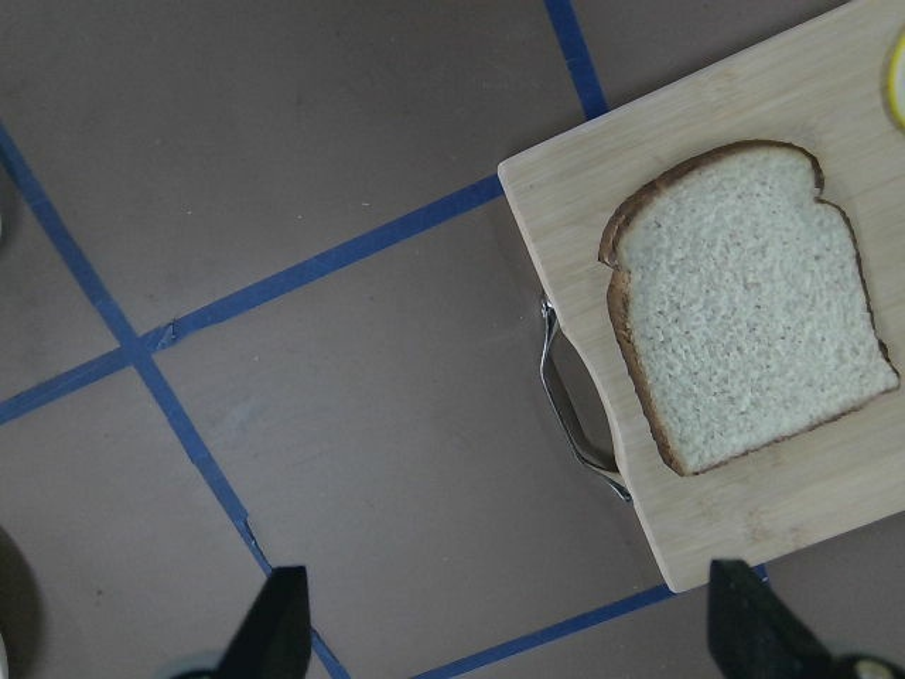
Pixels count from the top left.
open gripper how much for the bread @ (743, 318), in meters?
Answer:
0.106 meters.
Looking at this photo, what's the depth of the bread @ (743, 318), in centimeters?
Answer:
28.4 centimeters.
